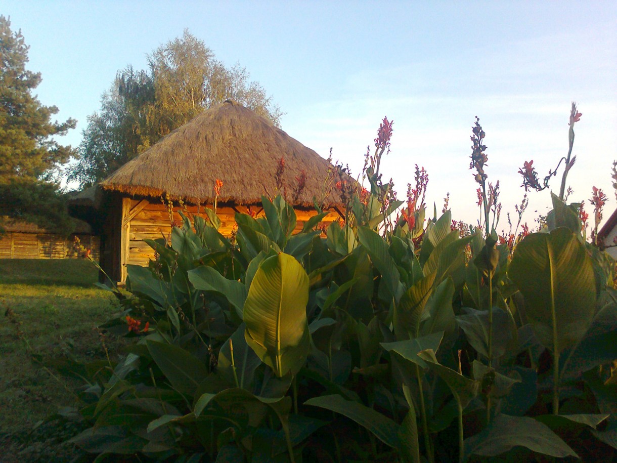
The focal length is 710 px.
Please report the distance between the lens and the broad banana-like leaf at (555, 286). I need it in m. 2.41
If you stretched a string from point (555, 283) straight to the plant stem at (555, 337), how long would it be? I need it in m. 0.19
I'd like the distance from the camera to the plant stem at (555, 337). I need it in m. 2.41
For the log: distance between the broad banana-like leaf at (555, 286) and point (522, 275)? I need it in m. 0.12
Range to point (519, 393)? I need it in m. 2.43
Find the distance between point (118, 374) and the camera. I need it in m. 2.58
